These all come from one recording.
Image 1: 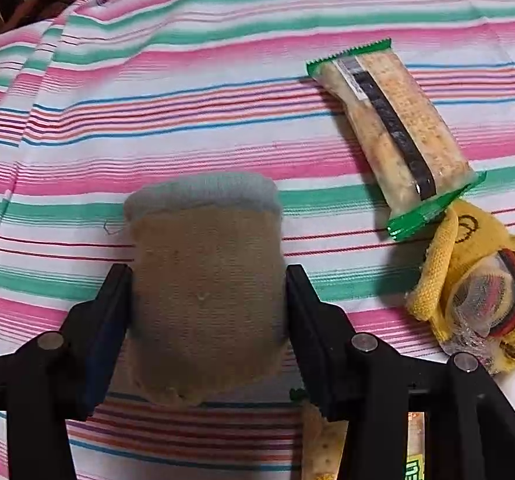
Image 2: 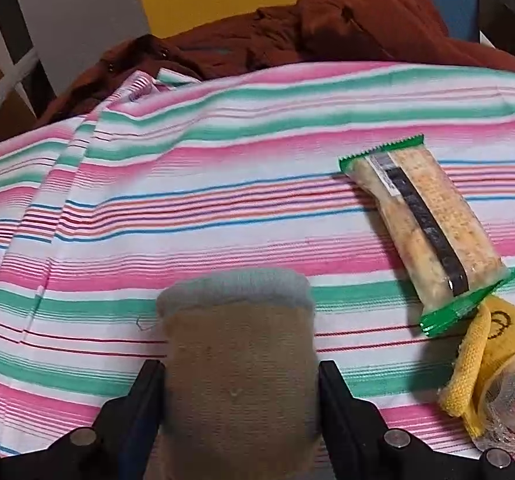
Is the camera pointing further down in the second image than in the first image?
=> No.
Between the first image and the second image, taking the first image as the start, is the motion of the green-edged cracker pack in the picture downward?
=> Yes.
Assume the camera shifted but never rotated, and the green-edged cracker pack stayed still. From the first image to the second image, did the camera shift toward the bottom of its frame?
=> No.
